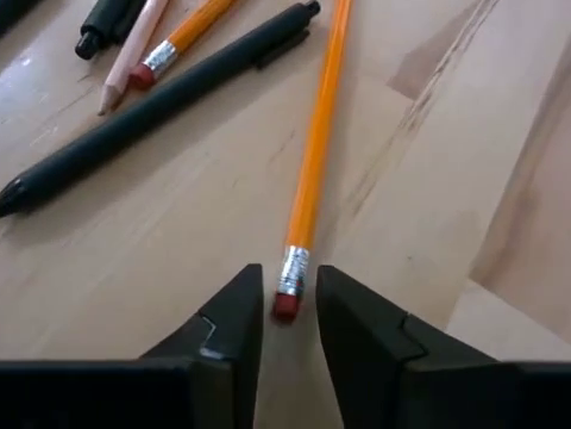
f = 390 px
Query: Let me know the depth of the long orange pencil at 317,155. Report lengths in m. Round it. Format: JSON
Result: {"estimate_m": 0.13}
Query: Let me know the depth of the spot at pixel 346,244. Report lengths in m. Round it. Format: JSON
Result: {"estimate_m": 0.13}
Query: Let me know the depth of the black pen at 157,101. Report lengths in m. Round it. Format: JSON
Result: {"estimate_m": 0.13}
